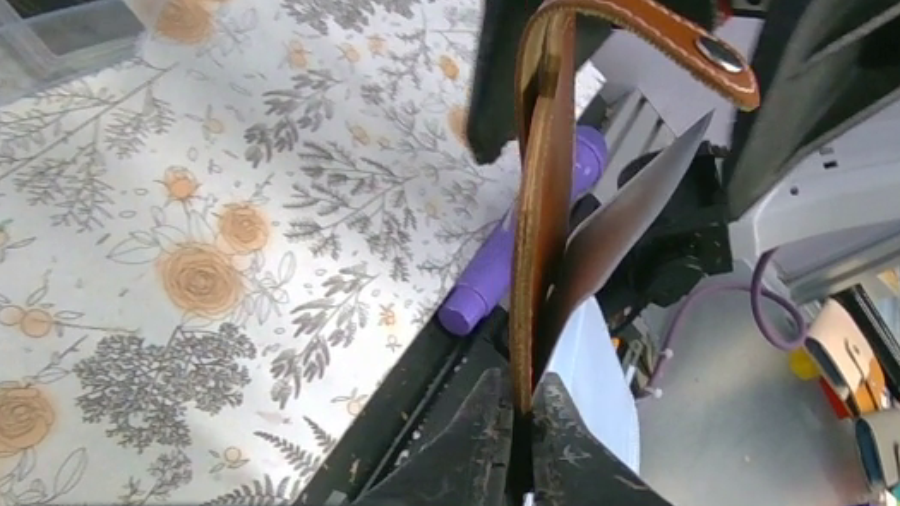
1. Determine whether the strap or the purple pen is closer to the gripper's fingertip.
strap
